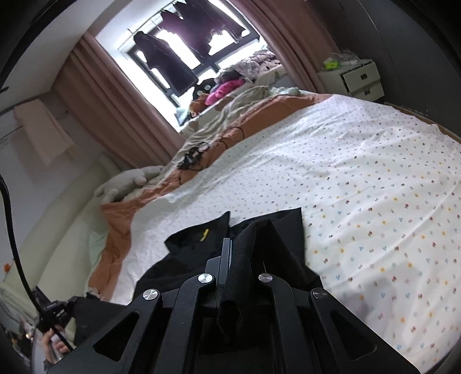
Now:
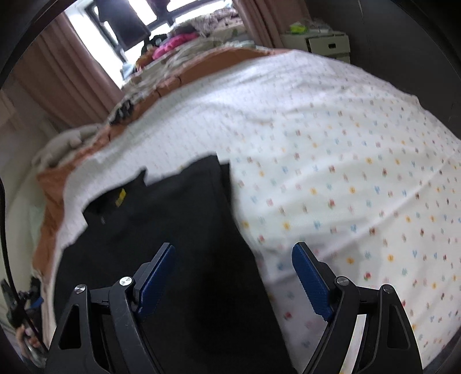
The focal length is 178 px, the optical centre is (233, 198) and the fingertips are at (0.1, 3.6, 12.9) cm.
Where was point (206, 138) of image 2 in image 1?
[277, 187]
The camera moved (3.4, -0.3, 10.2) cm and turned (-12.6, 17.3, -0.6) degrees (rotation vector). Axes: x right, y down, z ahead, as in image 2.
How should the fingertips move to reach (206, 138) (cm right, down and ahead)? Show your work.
Same point in image 1: (277, 187)
Lens distortion: too large to triangulate
Depth by eye ~ 34.0 cm
Right of the camera ~ -5.3 cm
Down from the camera ~ -12.1 cm
Offset = (right, down, depth) - fingertips = (-5.3, -12.1, 34.0) - (0.1, 3.6, 12.9) = (-5.4, -15.7, 21.1) cm
Between the fingers? no
